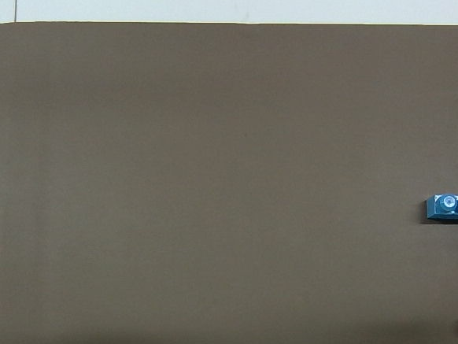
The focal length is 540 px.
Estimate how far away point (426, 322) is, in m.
0.844
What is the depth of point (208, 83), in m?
0.889
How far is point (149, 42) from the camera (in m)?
0.893
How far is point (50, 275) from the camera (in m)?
0.853
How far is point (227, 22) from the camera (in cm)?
90.0
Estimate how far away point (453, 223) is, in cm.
86.0
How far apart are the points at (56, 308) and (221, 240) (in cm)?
28.1
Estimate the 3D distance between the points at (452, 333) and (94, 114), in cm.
67.2
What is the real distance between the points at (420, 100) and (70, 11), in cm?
60.3
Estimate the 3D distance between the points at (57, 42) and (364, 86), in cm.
51.4
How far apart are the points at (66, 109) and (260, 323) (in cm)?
47.2
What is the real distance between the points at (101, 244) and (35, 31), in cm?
37.3
